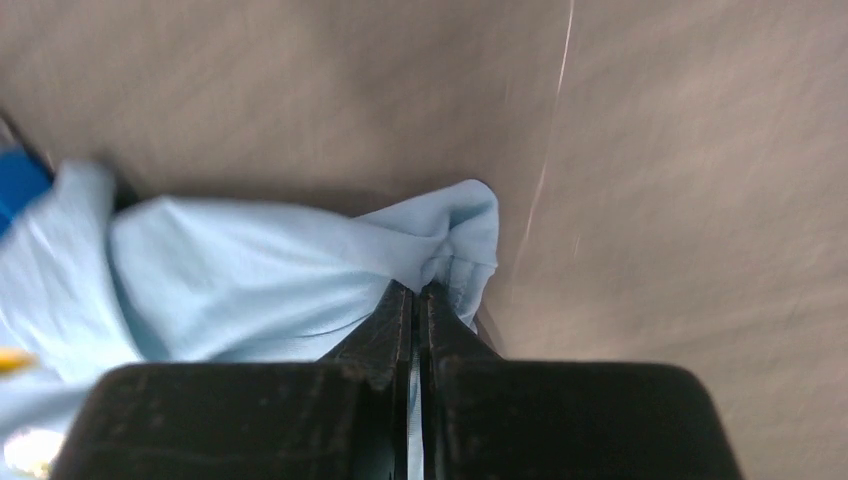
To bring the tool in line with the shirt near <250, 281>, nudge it left.
